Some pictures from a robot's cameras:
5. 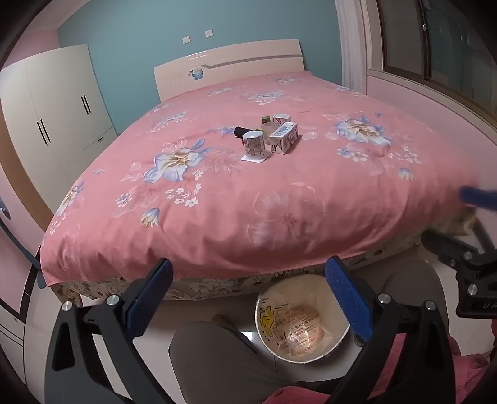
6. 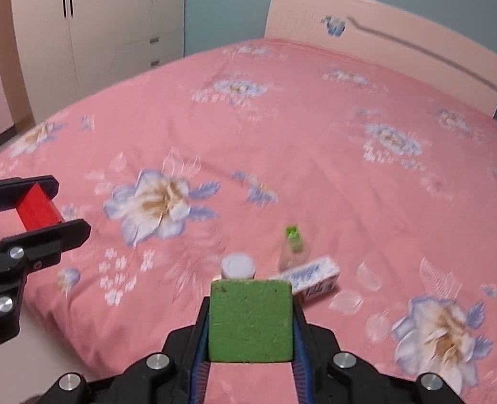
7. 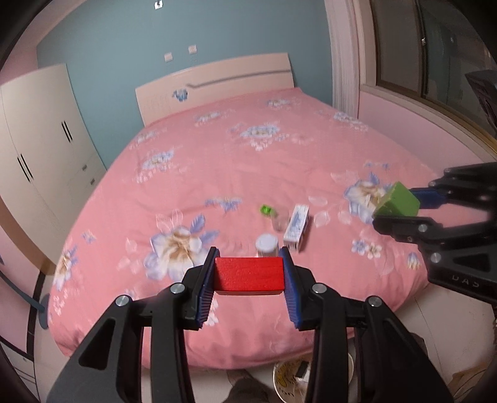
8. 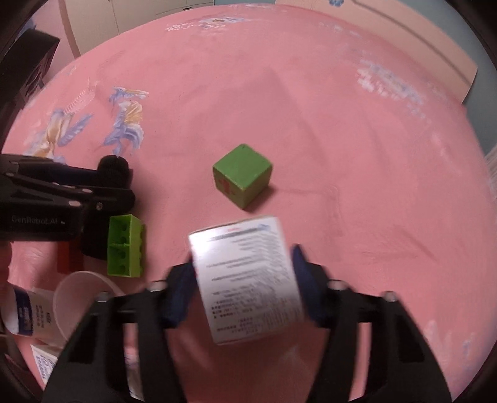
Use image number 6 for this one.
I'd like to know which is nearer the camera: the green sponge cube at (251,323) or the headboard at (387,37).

The green sponge cube

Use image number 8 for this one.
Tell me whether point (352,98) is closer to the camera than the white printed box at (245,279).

No

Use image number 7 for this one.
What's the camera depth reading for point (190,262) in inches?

18.1 inches

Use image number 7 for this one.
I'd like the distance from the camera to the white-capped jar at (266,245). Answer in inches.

15.5 inches

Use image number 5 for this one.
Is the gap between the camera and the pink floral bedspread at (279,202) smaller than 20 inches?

Yes

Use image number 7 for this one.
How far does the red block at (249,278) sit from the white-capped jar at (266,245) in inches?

11.8 inches

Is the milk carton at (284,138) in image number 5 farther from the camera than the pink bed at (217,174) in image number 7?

No

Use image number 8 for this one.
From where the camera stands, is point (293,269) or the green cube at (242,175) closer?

Point (293,269)

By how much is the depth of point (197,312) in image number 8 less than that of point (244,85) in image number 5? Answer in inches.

54.9 inches

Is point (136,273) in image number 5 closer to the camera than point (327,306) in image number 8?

No

